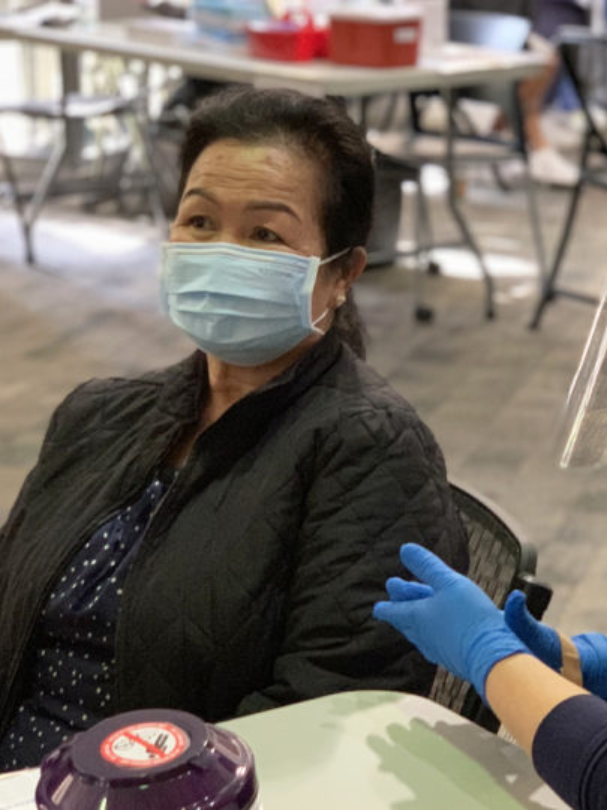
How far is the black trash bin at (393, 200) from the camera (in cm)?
557.0
